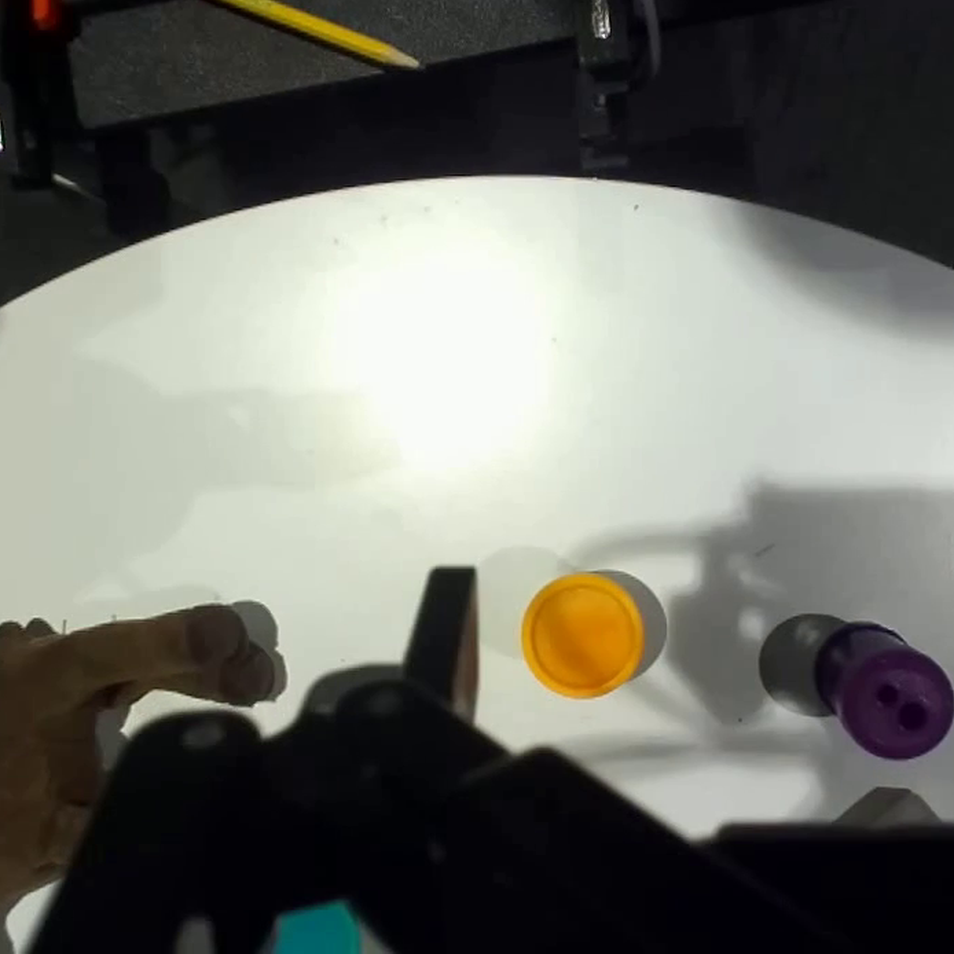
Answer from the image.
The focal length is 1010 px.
Prompt: To grasp the yellow tub, what opening width is needed? Report lengths in millimeters. Format: JSON
Response: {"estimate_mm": 49}

